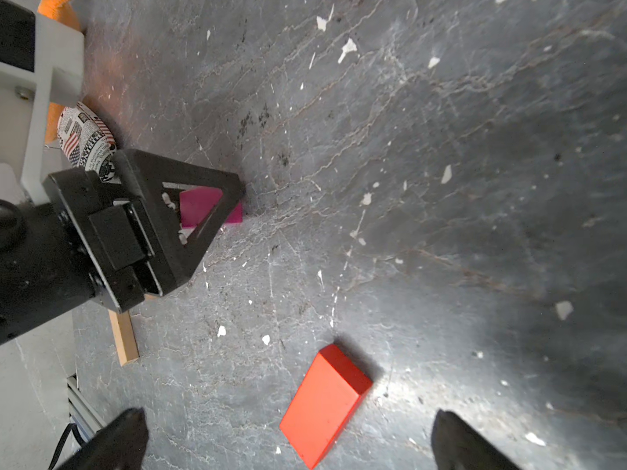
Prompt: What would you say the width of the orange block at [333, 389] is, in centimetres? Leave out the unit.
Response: 3.1

